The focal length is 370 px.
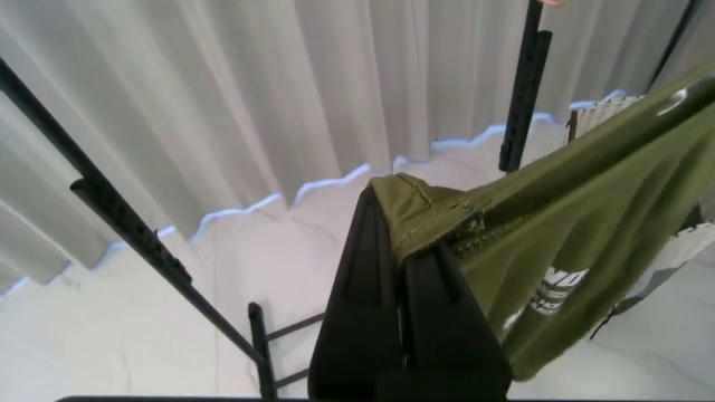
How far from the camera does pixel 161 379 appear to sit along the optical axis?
1.055m

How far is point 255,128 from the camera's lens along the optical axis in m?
1.212

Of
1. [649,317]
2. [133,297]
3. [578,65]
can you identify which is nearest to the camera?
[649,317]

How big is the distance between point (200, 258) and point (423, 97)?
3.330 feet

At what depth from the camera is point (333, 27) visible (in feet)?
3.642

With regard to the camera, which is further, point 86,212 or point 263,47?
point 86,212

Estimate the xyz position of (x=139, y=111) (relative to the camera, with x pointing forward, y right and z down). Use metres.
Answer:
(1.108, -0.670, -0.278)

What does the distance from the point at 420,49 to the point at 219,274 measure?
40.82 inches

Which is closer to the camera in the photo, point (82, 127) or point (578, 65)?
point (82, 127)

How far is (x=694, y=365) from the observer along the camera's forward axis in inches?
34.84

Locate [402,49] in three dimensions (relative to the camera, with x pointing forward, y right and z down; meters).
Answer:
(1.199, 0.155, -0.503)

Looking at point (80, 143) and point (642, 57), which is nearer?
point (80, 143)

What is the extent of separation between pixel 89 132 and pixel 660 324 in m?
1.703

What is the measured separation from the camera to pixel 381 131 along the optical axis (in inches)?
52.89

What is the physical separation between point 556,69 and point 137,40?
1.467 metres

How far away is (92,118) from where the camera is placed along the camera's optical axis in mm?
1028

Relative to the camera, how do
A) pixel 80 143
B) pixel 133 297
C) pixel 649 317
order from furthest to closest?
pixel 133 297 > pixel 80 143 > pixel 649 317

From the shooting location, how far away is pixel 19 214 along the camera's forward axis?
46.06 inches

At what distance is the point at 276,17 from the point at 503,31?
0.802m

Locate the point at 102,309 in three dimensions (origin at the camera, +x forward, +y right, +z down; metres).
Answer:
(1.251, -0.889, 0.382)

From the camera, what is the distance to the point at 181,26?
3.221ft

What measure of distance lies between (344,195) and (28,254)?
1168 millimetres

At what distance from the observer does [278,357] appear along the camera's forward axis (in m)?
1.050
